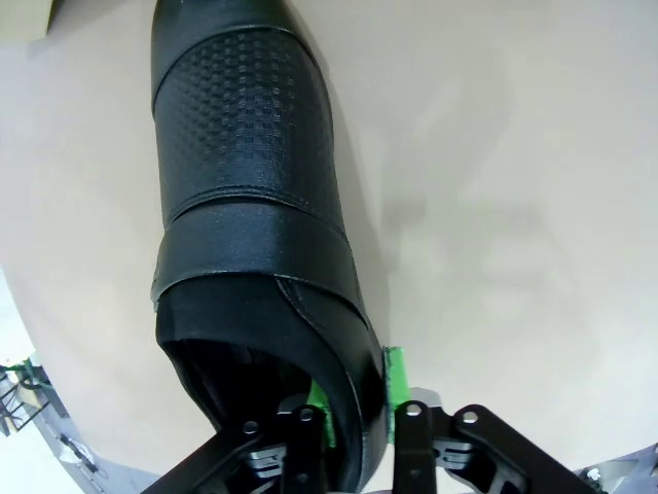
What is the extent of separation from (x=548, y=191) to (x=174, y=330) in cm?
17.2

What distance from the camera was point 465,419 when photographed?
0.300ft

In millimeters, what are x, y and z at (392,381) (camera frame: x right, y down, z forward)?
(21, 40, 112)

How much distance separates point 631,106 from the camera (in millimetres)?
133

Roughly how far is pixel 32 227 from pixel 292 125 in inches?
10.33

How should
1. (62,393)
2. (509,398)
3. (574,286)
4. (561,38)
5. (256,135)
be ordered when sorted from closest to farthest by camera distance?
(256,135) → (561,38) → (574,286) → (509,398) → (62,393)

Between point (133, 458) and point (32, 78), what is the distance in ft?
1.183

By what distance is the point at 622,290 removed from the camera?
16.3cm

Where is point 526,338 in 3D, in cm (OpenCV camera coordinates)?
(11.1, 4.6, 18.3)

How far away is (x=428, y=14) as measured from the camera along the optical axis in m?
0.144

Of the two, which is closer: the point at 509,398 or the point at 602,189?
the point at 602,189

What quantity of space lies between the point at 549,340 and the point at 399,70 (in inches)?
6.47

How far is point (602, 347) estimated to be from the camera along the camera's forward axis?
175mm

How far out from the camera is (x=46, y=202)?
0.225 m

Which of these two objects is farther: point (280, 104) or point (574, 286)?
point (574, 286)

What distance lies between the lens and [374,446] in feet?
0.380

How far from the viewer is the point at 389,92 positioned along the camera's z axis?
0.161 metres

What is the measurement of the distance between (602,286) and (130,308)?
0.300m

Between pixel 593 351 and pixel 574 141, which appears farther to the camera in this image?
pixel 593 351

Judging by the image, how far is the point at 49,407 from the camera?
6.256ft

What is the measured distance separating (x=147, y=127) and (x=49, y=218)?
0.125 metres

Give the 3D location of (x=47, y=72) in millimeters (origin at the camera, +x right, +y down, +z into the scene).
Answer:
(-204, -134, 192)

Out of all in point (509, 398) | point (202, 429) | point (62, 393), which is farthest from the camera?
point (62, 393)
